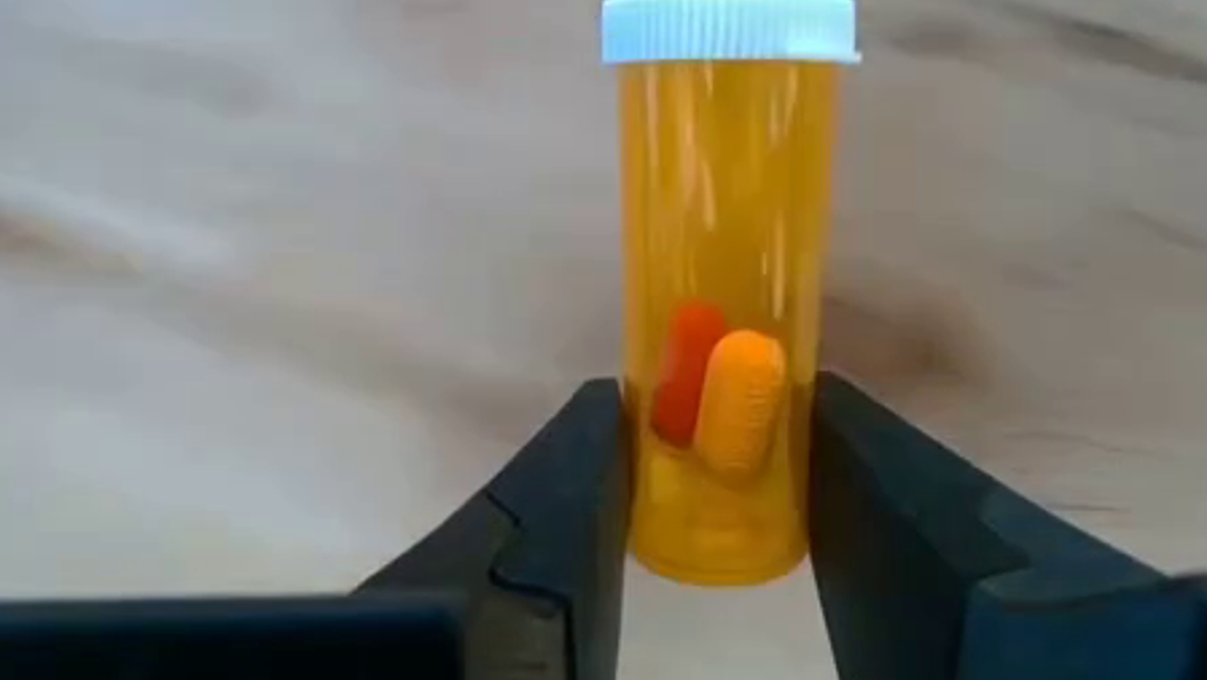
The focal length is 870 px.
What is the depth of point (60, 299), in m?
0.17
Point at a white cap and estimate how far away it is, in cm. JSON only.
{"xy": [665, 22], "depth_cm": 8.8}
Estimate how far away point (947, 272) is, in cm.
13.2
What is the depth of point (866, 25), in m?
0.13
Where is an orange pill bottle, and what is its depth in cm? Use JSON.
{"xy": [732, 57], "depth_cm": 8.6}
